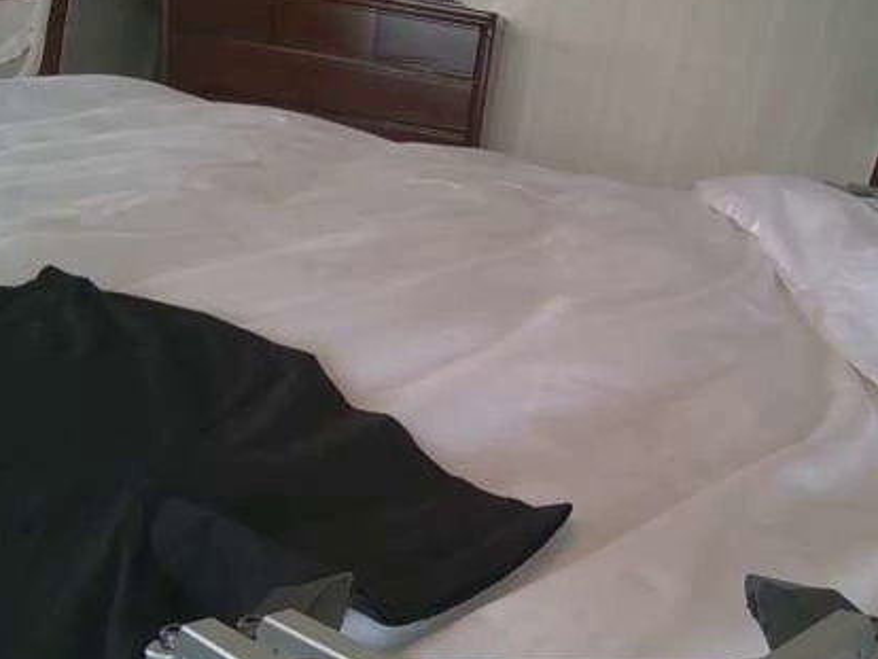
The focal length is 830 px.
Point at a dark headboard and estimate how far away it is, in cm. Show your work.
Pixel: (391, 64)
Opposite edges: (161, 12), (486, 84)
Size in pixels = √((486 − 161)² + (84 − 12)²) = 333 px
True size ≈ 113.4 cm
Depth = focal length × true size ÷ size in pixels = 830 × 113.4 ÷ 333 = 282.6 cm
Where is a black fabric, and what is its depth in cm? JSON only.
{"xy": [24, 420], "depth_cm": 37.6}
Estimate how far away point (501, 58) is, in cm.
327.2
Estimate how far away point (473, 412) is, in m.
0.475
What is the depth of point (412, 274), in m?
0.679
